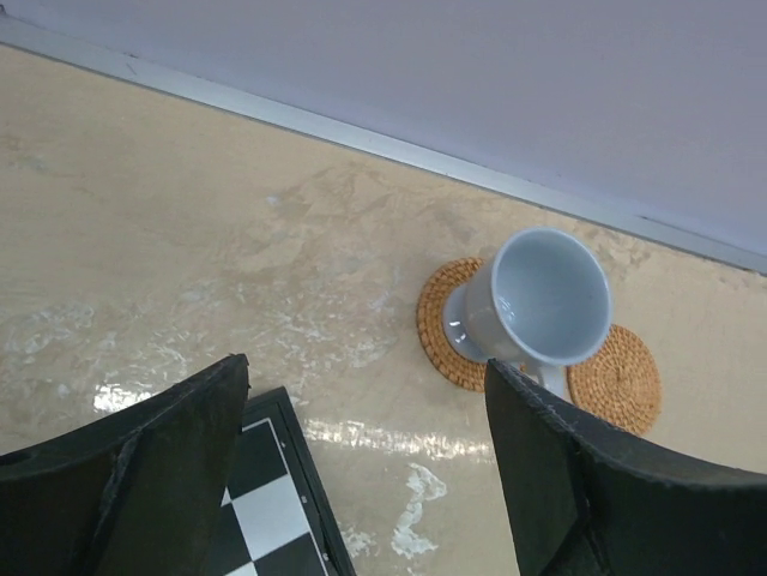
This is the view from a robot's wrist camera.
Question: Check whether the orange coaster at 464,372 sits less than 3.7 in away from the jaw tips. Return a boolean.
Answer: false

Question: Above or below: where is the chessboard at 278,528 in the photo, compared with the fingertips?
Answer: below

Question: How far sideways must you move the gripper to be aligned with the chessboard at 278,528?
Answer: 5.8 cm left

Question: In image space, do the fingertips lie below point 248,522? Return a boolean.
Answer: false

